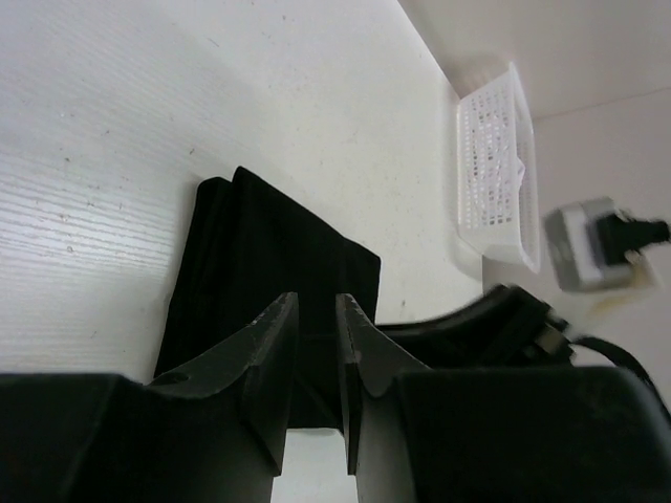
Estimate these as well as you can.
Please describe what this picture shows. A black gripper is positioned over a piece of dark fabric on a pale surface, with a white plastic basket and blurred robotic equipment to the right.
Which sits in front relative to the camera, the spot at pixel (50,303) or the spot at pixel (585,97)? the spot at pixel (50,303)
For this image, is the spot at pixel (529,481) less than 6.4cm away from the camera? yes
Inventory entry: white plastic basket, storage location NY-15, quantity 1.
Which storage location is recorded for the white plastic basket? NY-15
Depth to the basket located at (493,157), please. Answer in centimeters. approximately 71.0cm
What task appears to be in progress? The robot appears to be handling or folding a piece of dark fabric.
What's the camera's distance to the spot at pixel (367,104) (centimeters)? approximately 47.4cm
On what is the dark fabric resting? On a pale, flat surface
